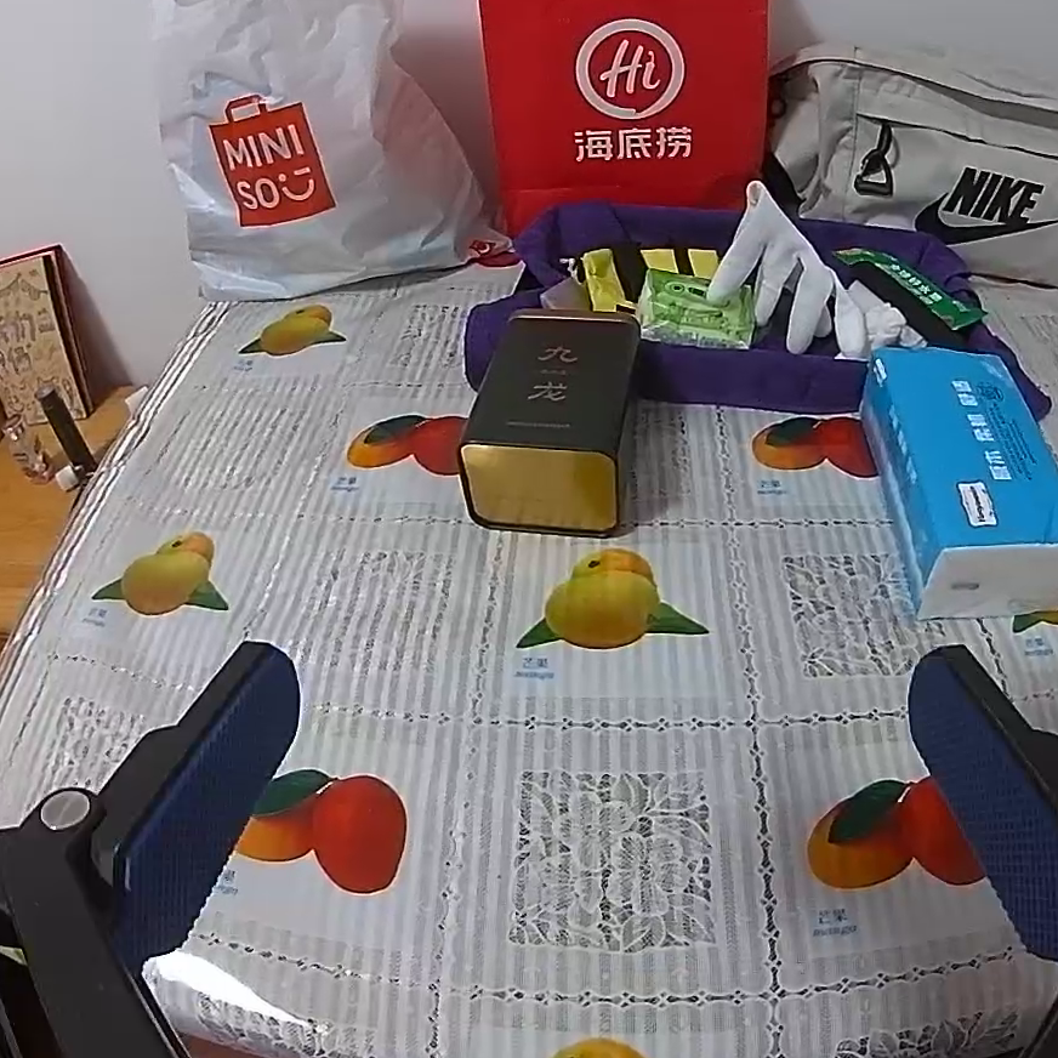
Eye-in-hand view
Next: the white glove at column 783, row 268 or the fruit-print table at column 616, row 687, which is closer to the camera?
The fruit-print table.
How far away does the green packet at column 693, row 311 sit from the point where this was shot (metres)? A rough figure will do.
Around 0.48 metres.
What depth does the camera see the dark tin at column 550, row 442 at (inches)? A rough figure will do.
Around 14 inches.
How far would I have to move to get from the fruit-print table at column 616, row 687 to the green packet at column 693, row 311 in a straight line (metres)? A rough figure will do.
Around 0.26 metres.
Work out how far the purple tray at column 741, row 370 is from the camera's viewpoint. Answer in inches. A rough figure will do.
Around 18 inches.
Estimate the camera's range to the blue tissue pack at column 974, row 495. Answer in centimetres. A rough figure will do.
Around 32 centimetres.
